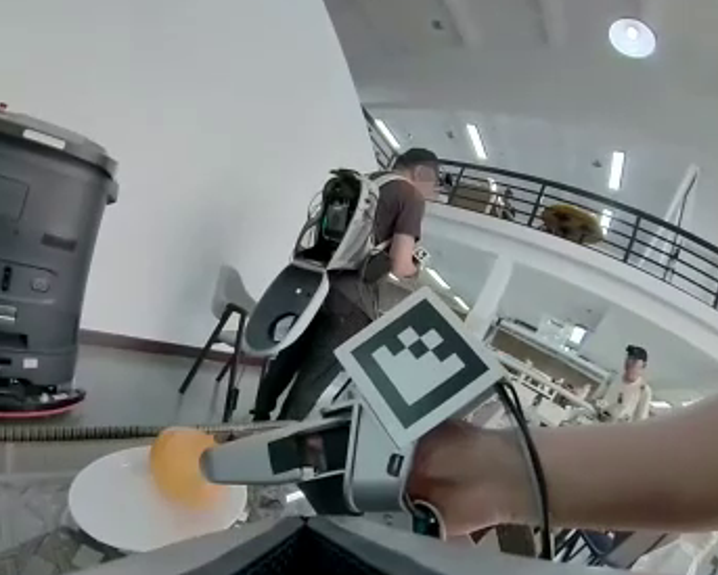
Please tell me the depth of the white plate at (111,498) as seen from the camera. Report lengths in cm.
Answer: The depth is 15.6 cm.
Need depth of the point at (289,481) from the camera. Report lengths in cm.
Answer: It's roughly 15.1 cm from the lens.
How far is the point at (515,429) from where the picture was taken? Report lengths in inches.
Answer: 6.1 in, roughly.
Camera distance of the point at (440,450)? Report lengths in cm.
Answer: Around 15.4 cm.
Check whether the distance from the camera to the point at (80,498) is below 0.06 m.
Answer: no
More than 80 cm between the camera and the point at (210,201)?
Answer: yes
